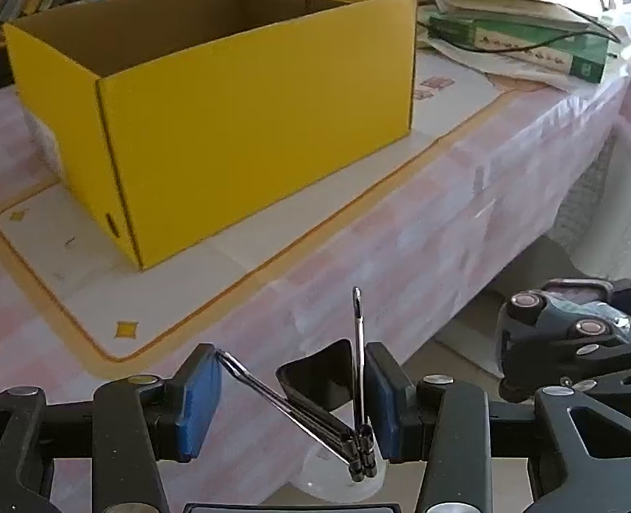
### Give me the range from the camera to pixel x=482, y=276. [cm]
51.8 cm.

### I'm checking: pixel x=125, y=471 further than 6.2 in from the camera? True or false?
False.

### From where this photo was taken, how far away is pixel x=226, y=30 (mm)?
494 mm.

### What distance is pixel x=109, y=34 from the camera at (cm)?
41.7 cm.

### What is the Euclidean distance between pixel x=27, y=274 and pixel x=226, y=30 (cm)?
31.0 cm.

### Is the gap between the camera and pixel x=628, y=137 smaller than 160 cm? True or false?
True.

